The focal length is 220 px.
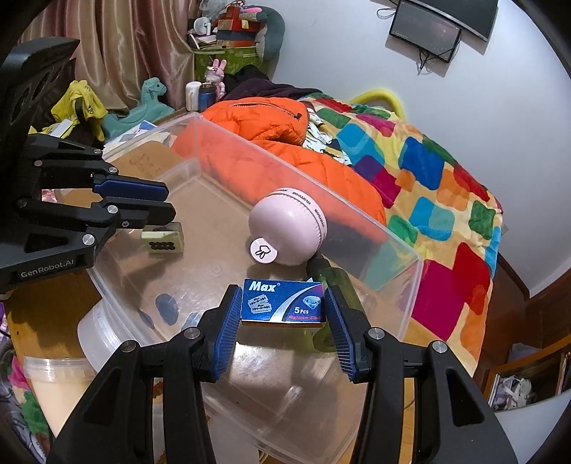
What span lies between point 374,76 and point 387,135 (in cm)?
93.3

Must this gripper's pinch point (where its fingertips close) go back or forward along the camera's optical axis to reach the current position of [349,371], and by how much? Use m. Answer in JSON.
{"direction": "back", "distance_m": 0.063}

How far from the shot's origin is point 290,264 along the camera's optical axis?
178 mm

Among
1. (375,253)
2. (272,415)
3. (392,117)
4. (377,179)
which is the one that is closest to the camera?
(272,415)

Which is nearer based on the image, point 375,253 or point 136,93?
point 375,253

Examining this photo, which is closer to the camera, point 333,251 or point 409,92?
point 333,251

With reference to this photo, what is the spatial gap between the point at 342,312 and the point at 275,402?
104 millimetres

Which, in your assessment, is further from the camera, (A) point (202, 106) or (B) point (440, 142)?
(B) point (440, 142)

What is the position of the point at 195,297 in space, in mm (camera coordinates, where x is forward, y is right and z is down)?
(168, -71, 50)

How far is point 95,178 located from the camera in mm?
105

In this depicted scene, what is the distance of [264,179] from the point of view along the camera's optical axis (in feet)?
0.629

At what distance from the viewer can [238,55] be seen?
112.3cm

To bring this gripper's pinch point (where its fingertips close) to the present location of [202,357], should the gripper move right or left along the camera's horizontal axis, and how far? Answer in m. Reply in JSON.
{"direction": "left", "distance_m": 0.029}

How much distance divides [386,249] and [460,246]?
0.431 m

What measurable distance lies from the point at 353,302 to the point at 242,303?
7.5 centimetres

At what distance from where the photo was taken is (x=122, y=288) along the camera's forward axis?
0.503 ft

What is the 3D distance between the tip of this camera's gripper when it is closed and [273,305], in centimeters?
1.2

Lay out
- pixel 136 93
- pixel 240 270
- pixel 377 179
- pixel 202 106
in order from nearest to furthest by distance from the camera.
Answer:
pixel 240 270, pixel 377 179, pixel 202 106, pixel 136 93

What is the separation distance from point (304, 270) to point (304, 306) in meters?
0.082

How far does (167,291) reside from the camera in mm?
164

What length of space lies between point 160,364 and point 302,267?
156 millimetres

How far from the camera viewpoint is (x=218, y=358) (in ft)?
0.222

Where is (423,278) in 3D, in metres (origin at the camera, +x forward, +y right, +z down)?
(0.385, 0.297, 0.087)

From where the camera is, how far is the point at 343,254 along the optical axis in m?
0.192

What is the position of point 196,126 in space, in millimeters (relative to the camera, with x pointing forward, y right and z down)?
(199, -90, -116)

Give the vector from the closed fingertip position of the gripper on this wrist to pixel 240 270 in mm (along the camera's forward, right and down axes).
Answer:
(62, -37, -7)

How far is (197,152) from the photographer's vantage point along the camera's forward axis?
229mm
